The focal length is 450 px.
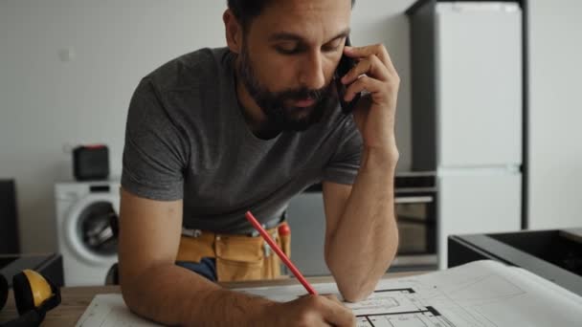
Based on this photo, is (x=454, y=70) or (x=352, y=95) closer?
(x=352, y=95)

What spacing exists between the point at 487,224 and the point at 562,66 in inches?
61.9

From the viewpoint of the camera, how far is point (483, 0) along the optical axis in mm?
2852

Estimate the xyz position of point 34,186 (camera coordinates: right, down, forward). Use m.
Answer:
(-1.95, 0.18, 3.39)

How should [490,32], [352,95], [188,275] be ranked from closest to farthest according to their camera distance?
[188,275] < [352,95] < [490,32]

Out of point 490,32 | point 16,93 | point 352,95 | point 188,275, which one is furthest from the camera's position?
point 16,93

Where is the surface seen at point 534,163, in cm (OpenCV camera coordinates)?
(195, 0, 356)

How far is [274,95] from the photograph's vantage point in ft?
2.69

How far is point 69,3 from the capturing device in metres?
3.34

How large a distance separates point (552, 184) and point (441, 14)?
69.8 inches

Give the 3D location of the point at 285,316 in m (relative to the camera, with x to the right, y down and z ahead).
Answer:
(-0.01, 0.19, 0.56)

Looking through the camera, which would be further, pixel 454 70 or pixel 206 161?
pixel 454 70

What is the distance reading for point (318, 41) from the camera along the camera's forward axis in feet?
2.46

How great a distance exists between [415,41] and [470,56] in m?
0.59

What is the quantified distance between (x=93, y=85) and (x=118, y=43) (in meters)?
0.37

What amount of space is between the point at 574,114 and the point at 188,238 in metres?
3.57

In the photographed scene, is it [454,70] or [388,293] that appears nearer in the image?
[388,293]

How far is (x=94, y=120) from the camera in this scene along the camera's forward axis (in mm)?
3418

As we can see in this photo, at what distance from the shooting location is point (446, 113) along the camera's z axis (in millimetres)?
2885

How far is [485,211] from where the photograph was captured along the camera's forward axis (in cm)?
293

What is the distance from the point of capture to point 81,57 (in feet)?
11.1

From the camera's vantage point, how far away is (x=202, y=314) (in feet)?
2.09

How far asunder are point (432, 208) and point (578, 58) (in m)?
1.89
